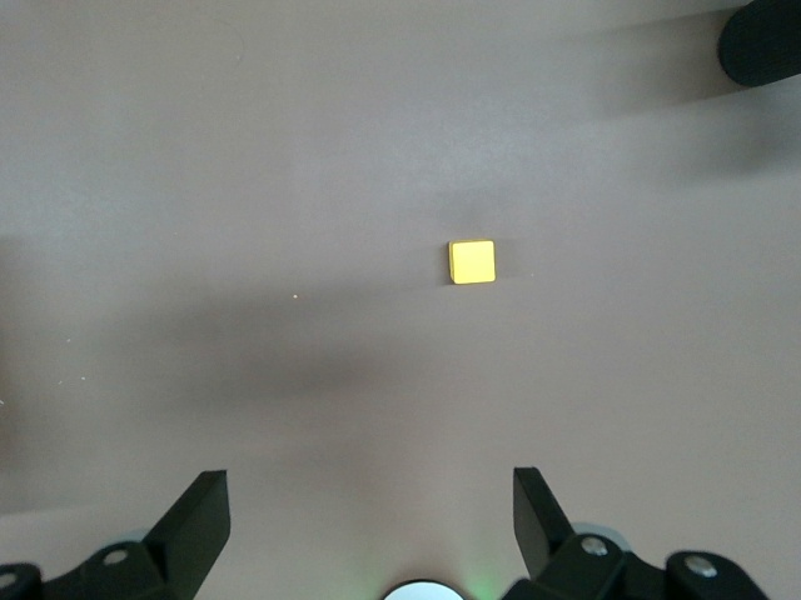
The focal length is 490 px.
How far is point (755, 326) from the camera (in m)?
0.65
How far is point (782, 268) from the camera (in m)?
0.64
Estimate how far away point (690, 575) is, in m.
0.09
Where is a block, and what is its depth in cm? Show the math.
Location: (473, 263)
Edges: (448, 262), (494, 262)
Apparent size = 494 − 448 = 46 px
Physical size ≈ 5.6 cm
Distance from the camera = focal length × physical size ÷ apparent size = 490 × 5.6 ÷ 46 = 59.7 cm
